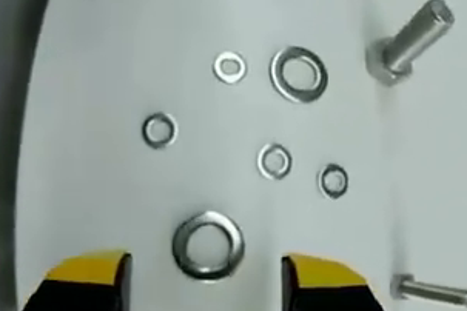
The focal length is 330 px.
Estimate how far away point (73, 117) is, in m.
0.177
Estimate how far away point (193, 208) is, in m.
0.162
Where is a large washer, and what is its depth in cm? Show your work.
Location: (208, 245)
Endpoints: (171, 246), (244, 246)
Size in pixels = 244 - 171 = 73 px
True size ≈ 3.7 cm
Depth = focal length · true size / size in pixels = 330 · 3.7 / 73 = 16.7 cm
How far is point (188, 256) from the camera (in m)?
0.154
